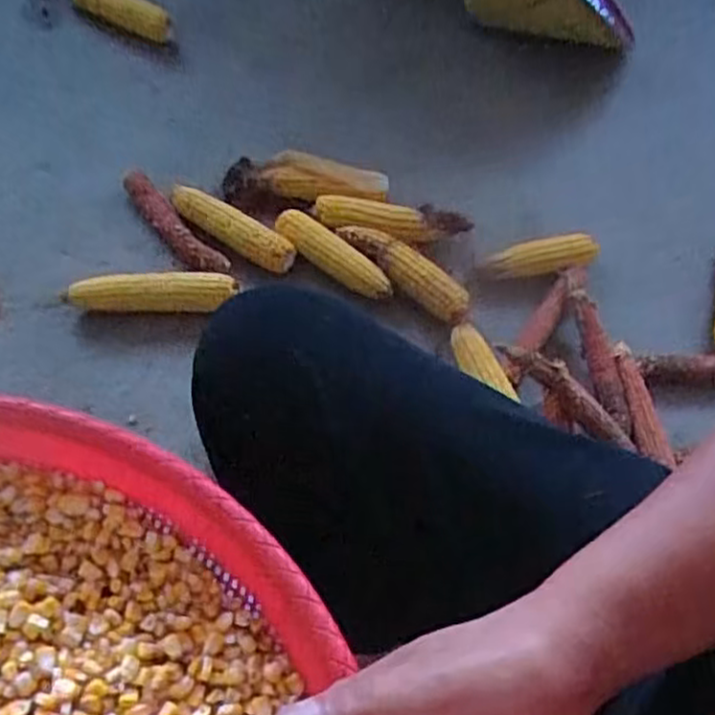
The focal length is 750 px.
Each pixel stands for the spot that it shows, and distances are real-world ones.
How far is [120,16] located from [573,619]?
1.216 m

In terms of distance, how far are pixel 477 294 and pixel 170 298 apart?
392 millimetres

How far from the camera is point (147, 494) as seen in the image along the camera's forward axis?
39.8 centimetres

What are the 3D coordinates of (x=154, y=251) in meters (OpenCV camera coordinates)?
(-0.269, -0.141, 0.991)

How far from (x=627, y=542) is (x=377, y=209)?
785mm

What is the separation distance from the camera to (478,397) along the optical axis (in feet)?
1.387

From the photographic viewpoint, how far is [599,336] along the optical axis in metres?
0.960

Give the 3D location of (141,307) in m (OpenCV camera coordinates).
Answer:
(-0.269, -0.063, 0.929)

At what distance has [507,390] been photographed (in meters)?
0.923

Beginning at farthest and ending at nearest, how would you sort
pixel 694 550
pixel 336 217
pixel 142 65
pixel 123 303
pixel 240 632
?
pixel 142 65, pixel 336 217, pixel 123 303, pixel 240 632, pixel 694 550

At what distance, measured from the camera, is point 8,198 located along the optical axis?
1033 mm

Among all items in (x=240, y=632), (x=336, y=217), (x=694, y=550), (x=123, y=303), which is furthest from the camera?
(x=336, y=217)

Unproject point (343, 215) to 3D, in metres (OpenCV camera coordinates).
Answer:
(-0.019, -0.195, 1.024)

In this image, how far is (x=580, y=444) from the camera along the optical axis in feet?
1.344

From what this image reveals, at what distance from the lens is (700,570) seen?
12.20 inches

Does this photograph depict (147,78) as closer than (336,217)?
No

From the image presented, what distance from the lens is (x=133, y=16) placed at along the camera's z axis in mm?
1189

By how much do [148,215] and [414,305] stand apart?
0.381m

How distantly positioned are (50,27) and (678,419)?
3.564ft

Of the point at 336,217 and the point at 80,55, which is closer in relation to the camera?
the point at 336,217

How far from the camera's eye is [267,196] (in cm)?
107.8

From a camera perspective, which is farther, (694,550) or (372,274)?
(372,274)

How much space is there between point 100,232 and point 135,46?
0.417m
